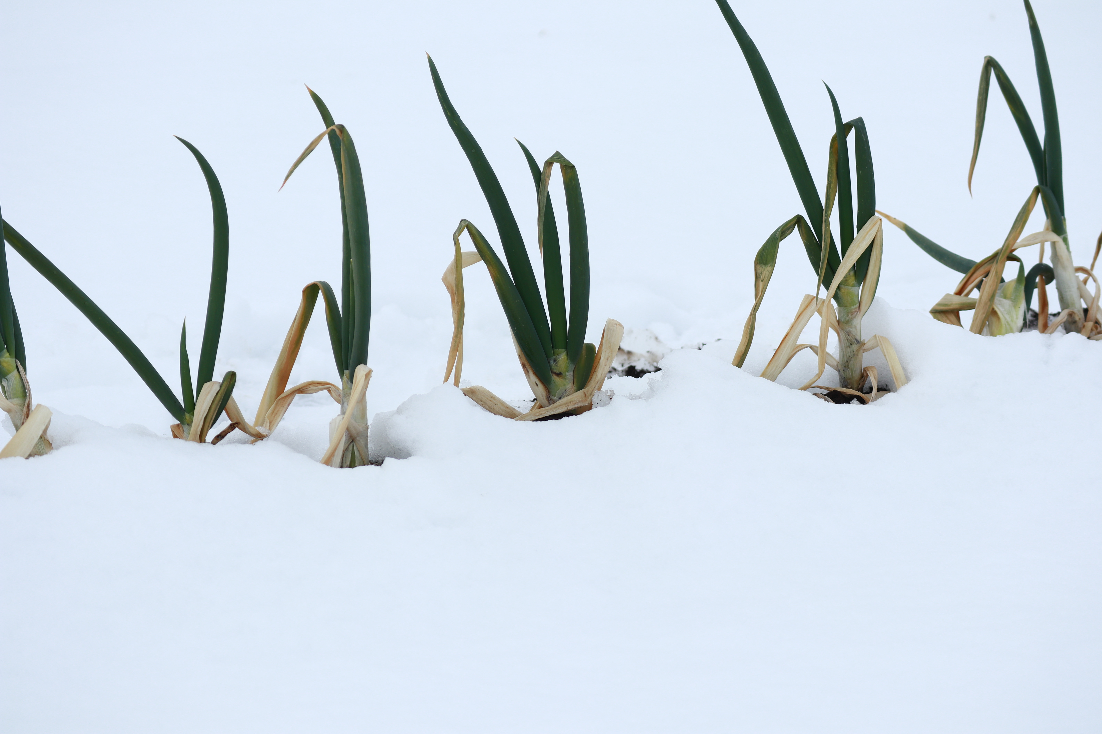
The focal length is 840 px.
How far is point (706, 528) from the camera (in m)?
0.618
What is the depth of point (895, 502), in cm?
63.7
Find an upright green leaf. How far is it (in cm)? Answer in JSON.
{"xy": [499, 217], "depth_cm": 70.9}
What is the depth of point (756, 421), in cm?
68.7
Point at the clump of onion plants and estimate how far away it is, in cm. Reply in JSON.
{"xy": [337, 315], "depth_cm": 72.0}
